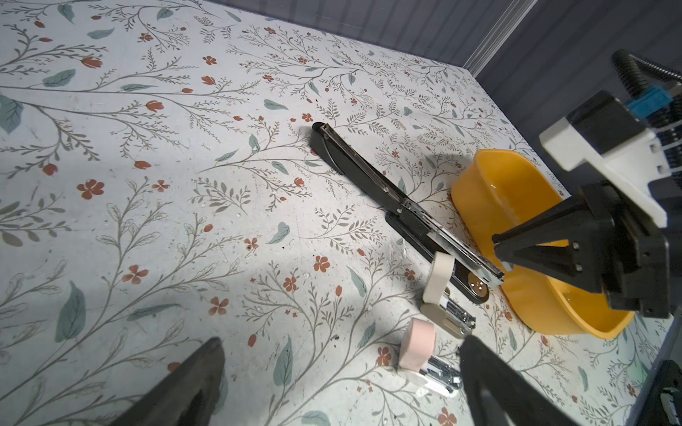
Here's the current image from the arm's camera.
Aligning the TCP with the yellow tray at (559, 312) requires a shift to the right.
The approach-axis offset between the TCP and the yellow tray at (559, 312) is 12.8 cm.
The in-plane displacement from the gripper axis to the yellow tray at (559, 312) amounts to 24.7 cm to the right and 12.6 cm down.
